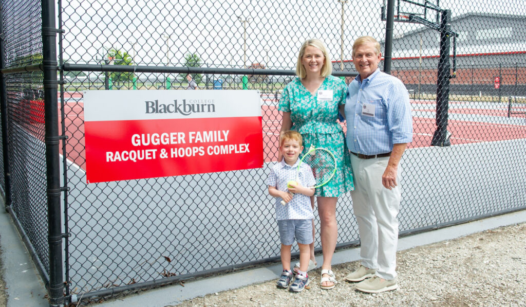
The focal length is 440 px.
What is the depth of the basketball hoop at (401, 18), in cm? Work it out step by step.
Edges: (394, 17), (409, 19)
Physical span: about 33.9 cm
Apparent span = sqrt((409 - 394)^2 + (19 - 17)^2) = 15 px
Distance = focal length * physical span / apparent span = 440 * 33.9 / 15 = 994.4 cm
